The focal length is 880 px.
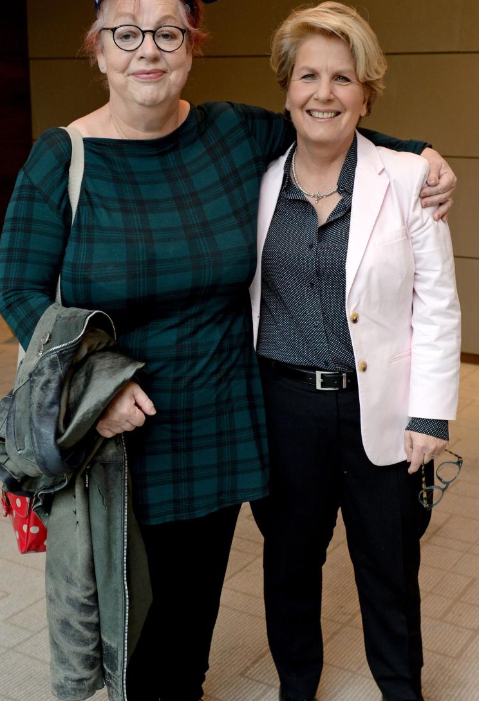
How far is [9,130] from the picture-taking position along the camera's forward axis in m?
7.33

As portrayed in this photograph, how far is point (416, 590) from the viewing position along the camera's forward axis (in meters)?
2.14

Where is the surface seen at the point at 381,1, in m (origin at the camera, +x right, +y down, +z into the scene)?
(0.92, -2.25, 5.73)

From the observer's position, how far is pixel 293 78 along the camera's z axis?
1.89 meters

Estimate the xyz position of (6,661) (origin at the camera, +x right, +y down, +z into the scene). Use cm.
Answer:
(-67, 89, 253)

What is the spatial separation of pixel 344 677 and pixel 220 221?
1.39 meters

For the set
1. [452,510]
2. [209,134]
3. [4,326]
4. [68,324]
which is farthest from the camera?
[4,326]

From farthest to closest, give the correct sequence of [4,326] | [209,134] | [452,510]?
1. [4,326]
2. [452,510]
3. [209,134]

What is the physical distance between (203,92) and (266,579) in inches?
197

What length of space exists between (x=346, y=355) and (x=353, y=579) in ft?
4.53

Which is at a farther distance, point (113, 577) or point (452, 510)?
point (452, 510)

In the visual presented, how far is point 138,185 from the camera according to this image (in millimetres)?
1784

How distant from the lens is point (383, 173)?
192 cm

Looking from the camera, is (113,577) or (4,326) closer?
(113,577)

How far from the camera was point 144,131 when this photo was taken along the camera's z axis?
1.80 metres

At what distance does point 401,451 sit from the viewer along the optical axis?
1996mm

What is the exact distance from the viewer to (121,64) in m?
1.74

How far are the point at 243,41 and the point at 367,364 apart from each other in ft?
16.2

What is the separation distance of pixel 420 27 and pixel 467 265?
1540 mm

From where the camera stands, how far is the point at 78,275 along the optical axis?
173 centimetres

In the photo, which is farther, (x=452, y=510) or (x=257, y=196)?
(x=452, y=510)

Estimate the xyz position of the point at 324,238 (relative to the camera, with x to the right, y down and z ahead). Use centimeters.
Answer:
(18, -24, 190)

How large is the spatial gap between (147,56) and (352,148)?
510 millimetres
